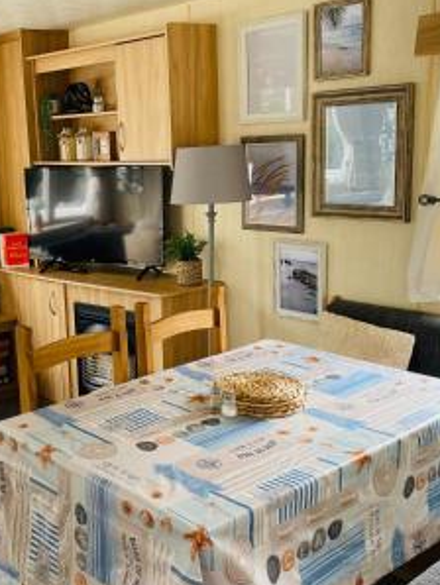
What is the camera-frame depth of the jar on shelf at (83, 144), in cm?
454.9
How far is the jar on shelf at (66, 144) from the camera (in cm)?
467.6
